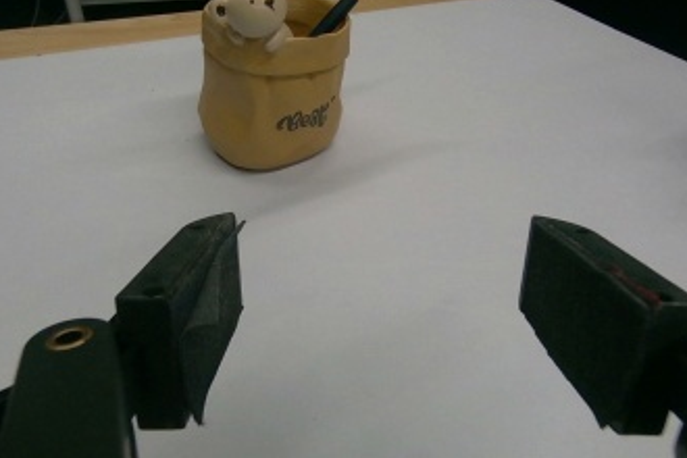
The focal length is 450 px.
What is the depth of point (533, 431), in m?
0.174
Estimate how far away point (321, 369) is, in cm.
18.1
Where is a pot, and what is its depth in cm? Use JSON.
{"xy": [273, 80], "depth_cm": 22.6}
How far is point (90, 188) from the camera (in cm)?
23.7
